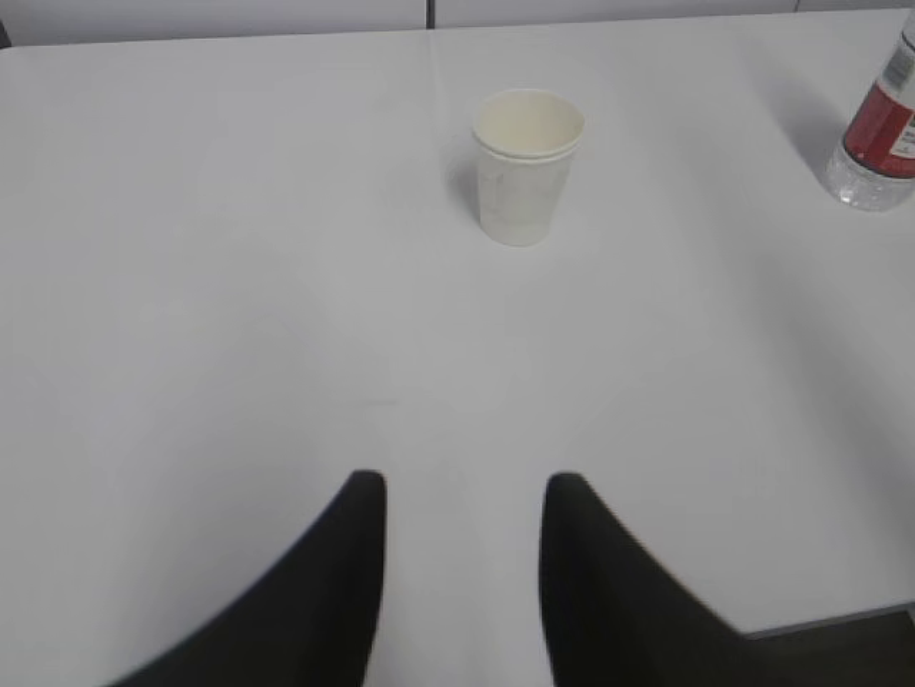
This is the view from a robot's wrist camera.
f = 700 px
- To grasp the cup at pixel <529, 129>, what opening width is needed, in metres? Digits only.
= 0.060
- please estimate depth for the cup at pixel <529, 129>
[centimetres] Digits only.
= 46.4
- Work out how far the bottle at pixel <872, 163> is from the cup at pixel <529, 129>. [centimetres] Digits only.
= 24.6
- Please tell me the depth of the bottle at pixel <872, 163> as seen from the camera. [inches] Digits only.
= 19.6
